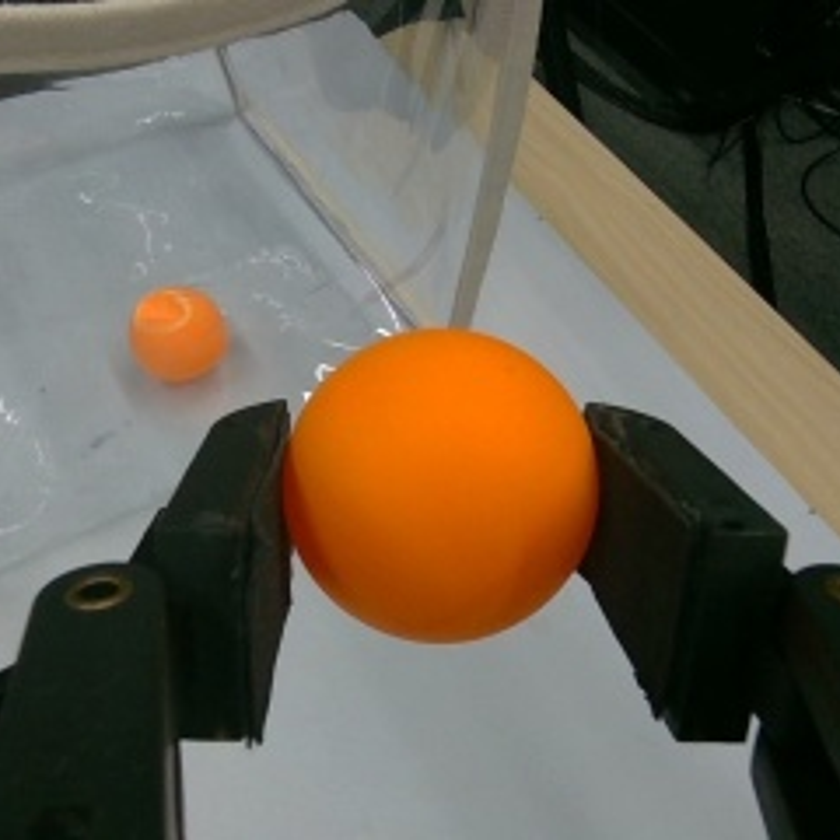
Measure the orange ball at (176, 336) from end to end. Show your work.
Real size ≈ 3.8 cm
Endpoints: (131, 336), (225, 336)
Size in pixels = 225 − 131 = 94 px
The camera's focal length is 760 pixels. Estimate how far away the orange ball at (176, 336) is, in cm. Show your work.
Depth = focal length × real size / size in pixels = 760 × 3.8 / 94 = 30.7 cm
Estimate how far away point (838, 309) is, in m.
1.296
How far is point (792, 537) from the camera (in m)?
0.327
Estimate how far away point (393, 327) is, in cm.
36.4
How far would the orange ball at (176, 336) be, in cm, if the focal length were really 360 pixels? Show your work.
Depth = focal length × real size / size in pixels = 360 × 3.8 / 94 = 14.6 cm
